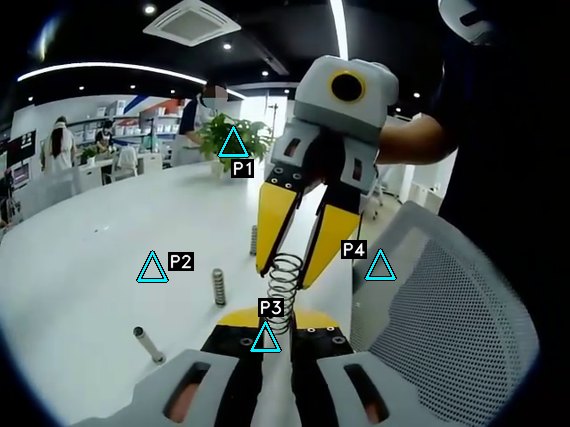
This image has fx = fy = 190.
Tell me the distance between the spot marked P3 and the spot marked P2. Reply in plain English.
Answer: In the real scene, the spot marked P3 and the spot marked P2 are separated by 22.5 cm, point to point.
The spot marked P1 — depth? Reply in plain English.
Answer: In camera coordinates, the spot marked P1 has a depth of 74.3 cm.
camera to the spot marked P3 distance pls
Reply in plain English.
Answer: The range from the camera to the spot marked P3 is 19.1 cm.
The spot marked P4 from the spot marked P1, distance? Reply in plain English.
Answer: The distance from the spot marked P4 to the spot marked P1 is 72.1 cm.
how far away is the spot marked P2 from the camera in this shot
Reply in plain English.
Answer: Measured from the camera, the spot marked P2 is 26.5 cm away.
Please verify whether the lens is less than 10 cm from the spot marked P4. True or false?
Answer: False.
